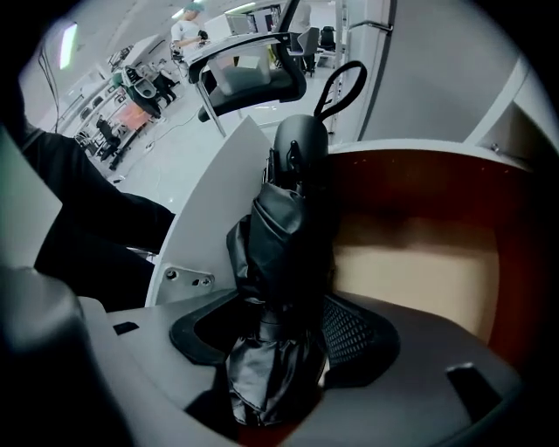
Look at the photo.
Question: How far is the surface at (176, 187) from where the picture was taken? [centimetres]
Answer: Roughly 96.0 cm from the viewpoint.

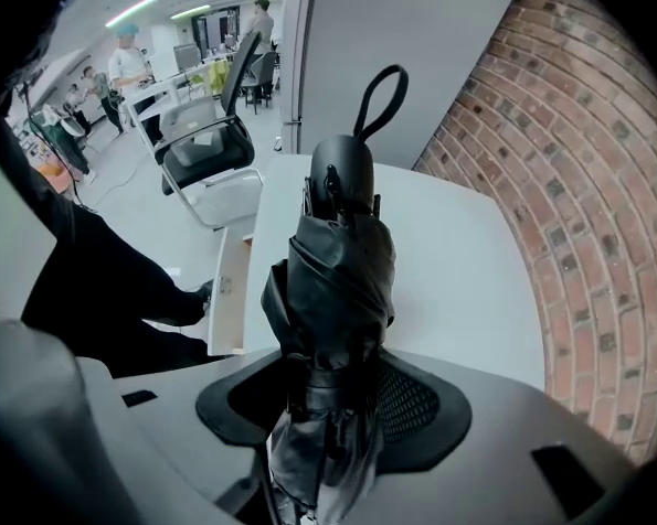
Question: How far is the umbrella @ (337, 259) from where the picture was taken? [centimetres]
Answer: Roughly 7.7 cm from the viewpoint.

